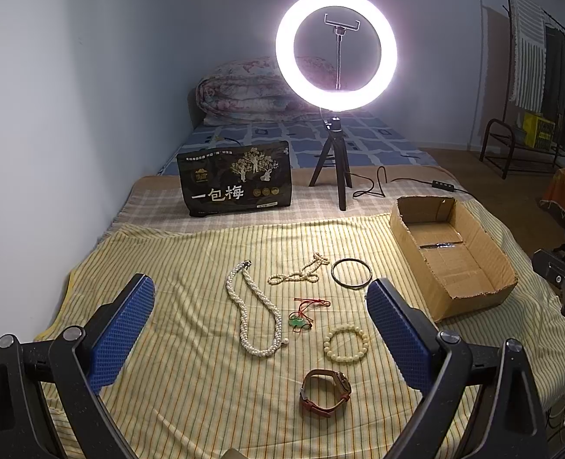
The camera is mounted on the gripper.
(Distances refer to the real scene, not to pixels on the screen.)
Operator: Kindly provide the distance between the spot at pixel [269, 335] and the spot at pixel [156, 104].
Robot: 33.2 in.
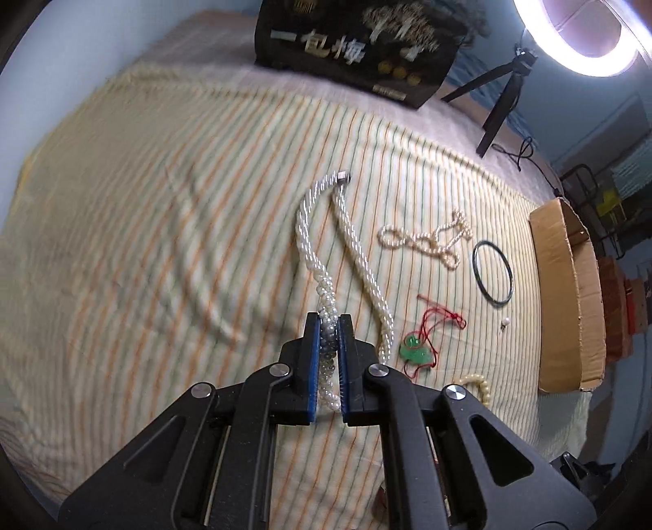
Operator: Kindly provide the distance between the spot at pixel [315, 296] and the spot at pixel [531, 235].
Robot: 13.1 in.
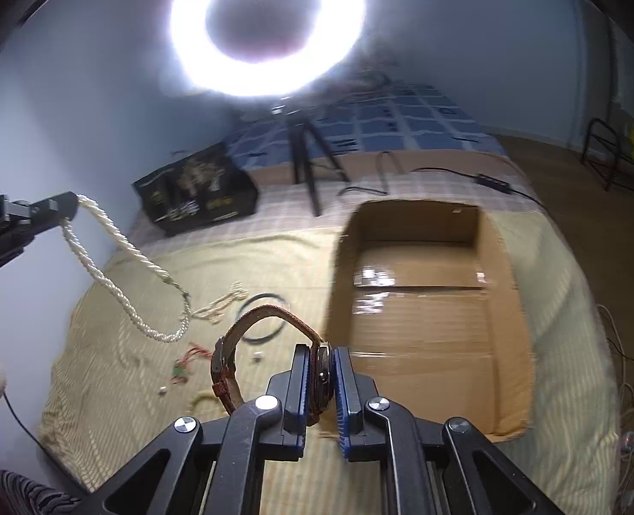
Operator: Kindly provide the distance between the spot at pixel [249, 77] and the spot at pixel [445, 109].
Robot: 32.8 in.
